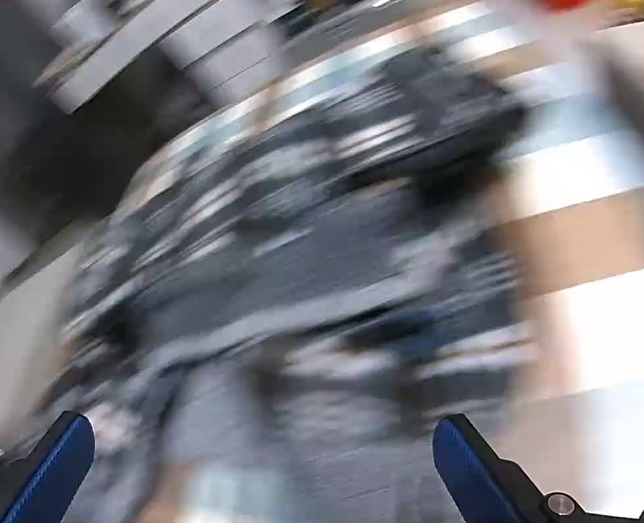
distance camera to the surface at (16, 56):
53.5 inches
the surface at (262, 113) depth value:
23.2 inches
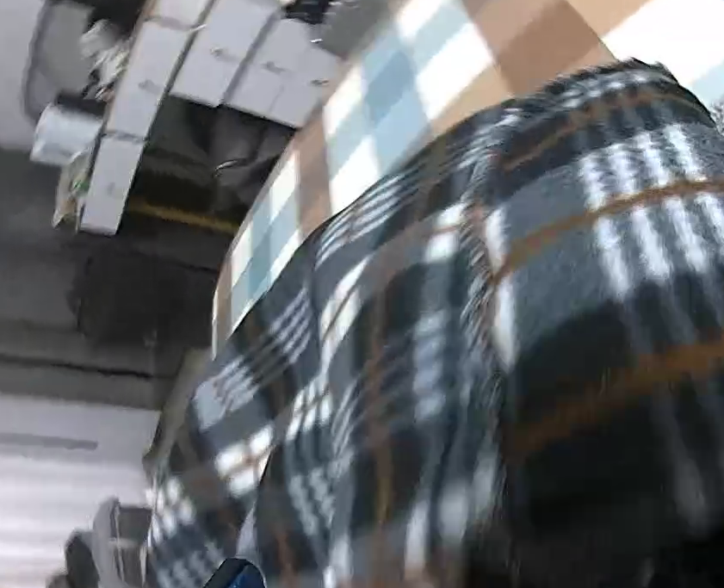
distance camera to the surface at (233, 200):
74.9 inches
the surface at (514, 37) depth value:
12.7 inches
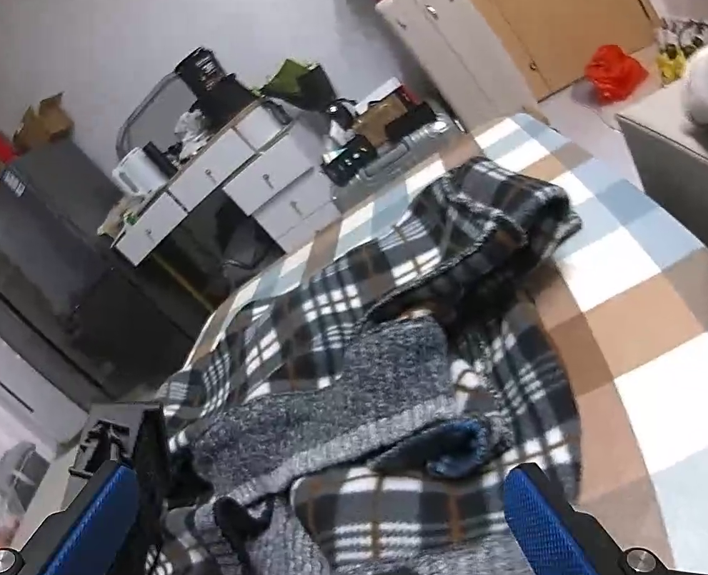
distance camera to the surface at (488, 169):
11.7 inches
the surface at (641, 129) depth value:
10.9 inches
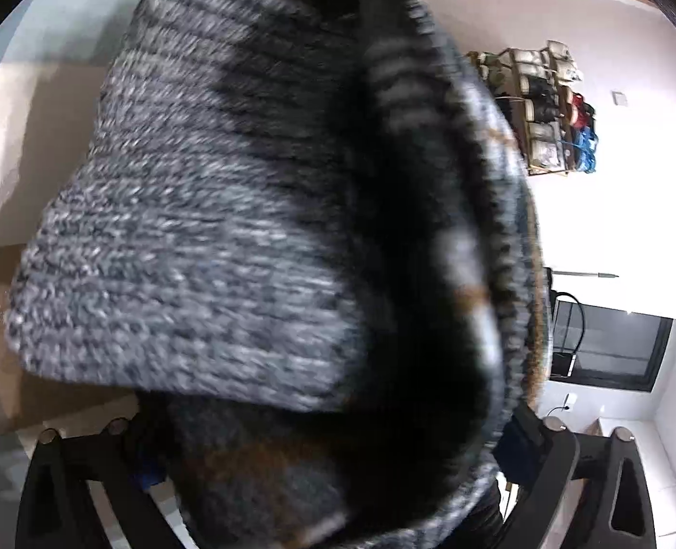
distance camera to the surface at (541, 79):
35.9 inches
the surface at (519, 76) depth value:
37.7 inches
